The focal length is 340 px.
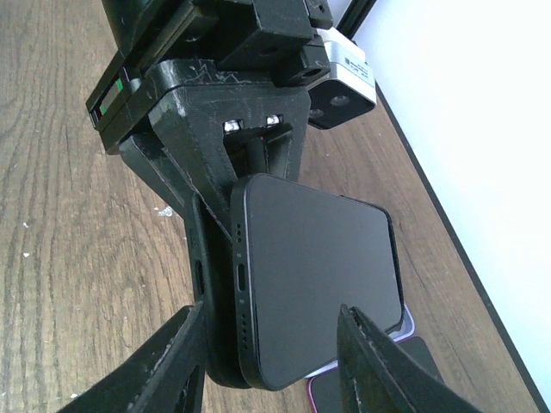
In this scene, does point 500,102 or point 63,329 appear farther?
point 500,102

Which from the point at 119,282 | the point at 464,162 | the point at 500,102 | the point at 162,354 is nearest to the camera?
the point at 162,354

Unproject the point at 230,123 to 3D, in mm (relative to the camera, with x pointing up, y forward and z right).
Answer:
(29, 116, -15)

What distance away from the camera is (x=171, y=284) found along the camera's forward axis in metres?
0.29

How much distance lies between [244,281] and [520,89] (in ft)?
1.55

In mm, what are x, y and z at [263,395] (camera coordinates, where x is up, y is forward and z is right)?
(-157, 278, -9)

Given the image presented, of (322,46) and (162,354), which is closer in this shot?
(162,354)

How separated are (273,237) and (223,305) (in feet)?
0.09

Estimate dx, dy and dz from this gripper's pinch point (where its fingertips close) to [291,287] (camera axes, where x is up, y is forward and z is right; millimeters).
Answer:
(6, 21, 4)

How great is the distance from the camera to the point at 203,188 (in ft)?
0.39

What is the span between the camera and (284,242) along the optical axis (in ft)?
0.39

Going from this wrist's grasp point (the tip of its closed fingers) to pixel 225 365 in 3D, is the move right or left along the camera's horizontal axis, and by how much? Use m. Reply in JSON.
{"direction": "left", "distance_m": 0.017}

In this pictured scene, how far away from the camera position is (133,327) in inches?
10.50

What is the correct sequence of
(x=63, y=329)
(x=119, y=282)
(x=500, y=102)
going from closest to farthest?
(x=63, y=329)
(x=119, y=282)
(x=500, y=102)

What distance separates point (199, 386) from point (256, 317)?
24 mm

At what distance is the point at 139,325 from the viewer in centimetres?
26.9

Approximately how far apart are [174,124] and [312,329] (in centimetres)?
8.5

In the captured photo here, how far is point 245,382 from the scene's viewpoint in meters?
0.11

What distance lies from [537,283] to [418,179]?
0.645 feet

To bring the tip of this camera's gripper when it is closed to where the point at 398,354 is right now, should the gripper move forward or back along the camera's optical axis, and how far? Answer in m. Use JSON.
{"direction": "back", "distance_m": 0.030}

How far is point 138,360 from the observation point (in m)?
0.06

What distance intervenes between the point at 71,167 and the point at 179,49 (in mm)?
260

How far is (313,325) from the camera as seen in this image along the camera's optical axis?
0.402ft

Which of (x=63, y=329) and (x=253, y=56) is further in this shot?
(x=63, y=329)

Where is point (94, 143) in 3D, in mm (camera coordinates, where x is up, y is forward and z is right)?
(63, 331, -178)

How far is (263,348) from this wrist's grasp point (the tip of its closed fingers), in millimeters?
11

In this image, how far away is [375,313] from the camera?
0.17 meters
